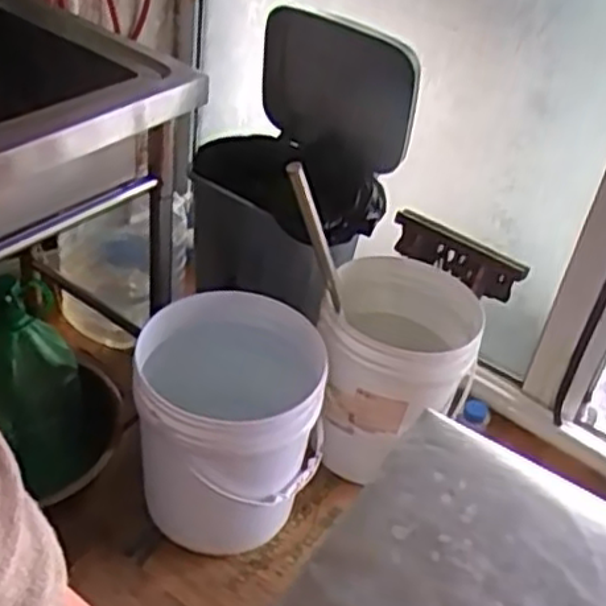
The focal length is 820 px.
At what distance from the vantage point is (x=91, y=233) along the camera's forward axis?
1.90 m

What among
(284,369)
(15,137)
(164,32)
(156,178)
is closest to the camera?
(15,137)

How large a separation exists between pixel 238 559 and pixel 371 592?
986 mm

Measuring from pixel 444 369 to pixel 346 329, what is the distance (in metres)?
0.19

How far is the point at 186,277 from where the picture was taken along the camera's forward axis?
6.461 ft

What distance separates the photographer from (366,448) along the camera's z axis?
63.27 inches

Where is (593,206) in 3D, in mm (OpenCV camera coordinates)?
(552, -184, 1558)

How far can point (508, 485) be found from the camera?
0.69 meters

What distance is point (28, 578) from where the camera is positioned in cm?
26.0

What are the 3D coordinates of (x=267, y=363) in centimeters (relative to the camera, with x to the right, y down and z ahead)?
(-6.8, 11.4, 154.5)

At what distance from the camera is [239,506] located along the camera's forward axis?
1.41m

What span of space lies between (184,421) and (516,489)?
695mm

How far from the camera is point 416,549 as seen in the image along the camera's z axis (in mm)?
639

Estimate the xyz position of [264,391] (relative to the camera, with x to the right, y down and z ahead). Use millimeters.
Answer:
(-75, 172, 1596)

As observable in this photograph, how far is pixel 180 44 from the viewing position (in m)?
1.97

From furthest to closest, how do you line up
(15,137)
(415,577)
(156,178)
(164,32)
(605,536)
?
(164,32) > (156,178) > (15,137) > (605,536) > (415,577)

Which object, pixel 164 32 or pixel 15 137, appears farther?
pixel 164 32

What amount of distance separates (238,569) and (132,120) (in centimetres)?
82.7

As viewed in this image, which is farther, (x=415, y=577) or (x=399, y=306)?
(x=399, y=306)

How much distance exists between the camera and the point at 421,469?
69.8 cm

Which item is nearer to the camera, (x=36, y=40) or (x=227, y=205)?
(x=36, y=40)

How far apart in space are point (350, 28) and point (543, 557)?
1.18m

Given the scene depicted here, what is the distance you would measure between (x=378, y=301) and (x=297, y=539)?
1.633 ft
